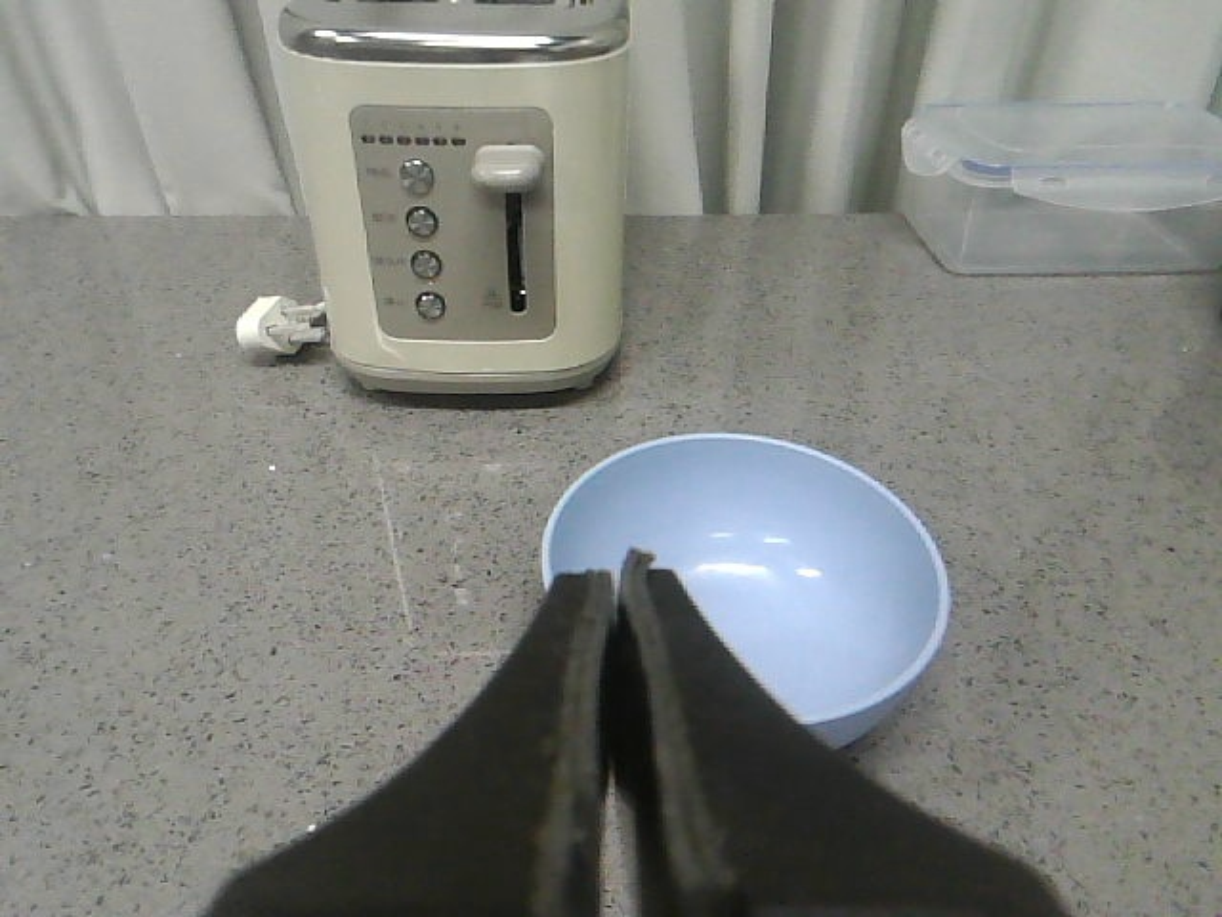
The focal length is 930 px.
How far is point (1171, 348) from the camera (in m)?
0.54
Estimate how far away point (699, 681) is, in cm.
8.9
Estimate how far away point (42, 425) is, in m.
0.46
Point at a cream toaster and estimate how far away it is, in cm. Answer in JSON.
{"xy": [453, 193], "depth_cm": 40.2}
